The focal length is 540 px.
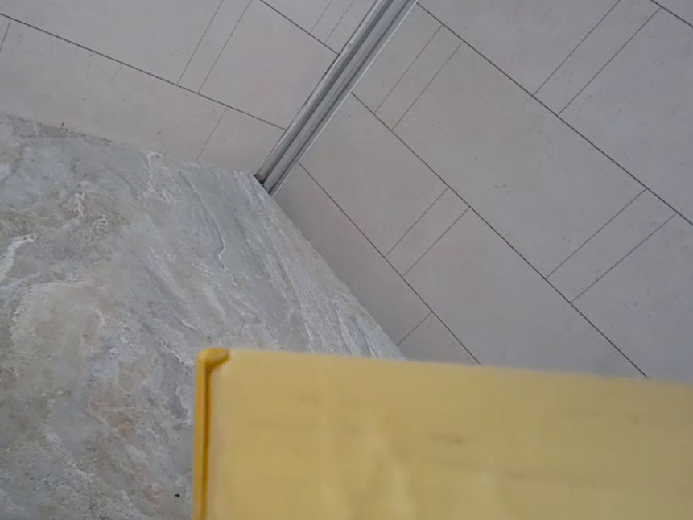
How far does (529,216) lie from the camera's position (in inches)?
29.04

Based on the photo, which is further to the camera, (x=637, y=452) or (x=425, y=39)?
(x=425, y=39)

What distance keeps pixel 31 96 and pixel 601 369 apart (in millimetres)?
689

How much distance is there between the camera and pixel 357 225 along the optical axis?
0.83 metres

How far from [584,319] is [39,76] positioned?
65.5cm

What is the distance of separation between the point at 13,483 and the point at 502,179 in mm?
655

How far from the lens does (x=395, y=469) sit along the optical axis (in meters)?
0.06

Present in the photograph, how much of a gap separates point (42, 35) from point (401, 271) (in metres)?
0.53

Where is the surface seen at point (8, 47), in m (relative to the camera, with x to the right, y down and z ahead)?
(-0.311, -0.184, 0.453)

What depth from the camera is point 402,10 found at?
804 mm

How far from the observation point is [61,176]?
0.45 m

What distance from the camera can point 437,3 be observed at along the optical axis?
31.20 inches

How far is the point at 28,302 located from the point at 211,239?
261 mm

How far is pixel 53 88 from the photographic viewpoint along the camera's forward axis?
1.680 ft

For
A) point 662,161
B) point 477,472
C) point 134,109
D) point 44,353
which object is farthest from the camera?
point 662,161

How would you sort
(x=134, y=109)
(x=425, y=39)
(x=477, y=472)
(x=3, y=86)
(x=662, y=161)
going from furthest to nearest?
(x=425, y=39) > (x=662, y=161) > (x=134, y=109) > (x=3, y=86) > (x=477, y=472)

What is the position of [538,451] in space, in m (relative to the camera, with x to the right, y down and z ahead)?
(0.021, 0.021, 0.068)

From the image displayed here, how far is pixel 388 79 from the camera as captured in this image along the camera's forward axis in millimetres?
817

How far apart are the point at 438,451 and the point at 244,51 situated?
684 mm

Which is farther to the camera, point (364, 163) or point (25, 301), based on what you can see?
point (364, 163)

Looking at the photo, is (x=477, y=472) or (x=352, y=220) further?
(x=352, y=220)

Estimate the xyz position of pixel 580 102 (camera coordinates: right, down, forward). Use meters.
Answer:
(0.258, -0.167, 0.720)

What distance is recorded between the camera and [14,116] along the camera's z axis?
0.46 meters
